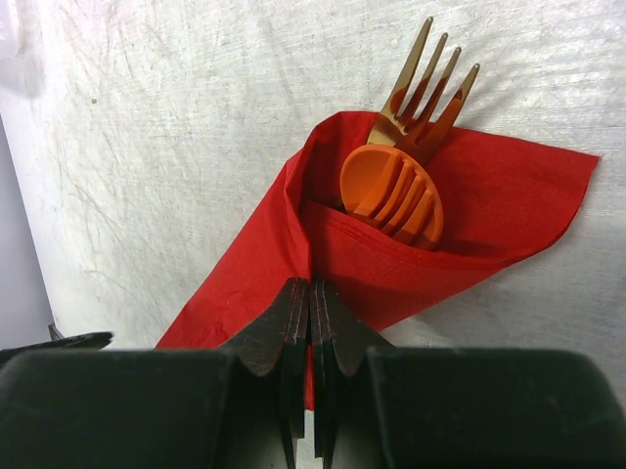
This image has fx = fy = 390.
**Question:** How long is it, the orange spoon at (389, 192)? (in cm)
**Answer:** 3.6 centimetres

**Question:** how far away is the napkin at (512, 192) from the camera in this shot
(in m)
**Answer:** 0.107 metres

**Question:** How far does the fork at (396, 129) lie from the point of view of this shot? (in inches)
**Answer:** 4.7 inches

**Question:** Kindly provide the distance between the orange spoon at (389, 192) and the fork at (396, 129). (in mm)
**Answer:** 20 millimetres

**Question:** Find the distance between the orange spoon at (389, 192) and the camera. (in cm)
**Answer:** 12.1 centimetres

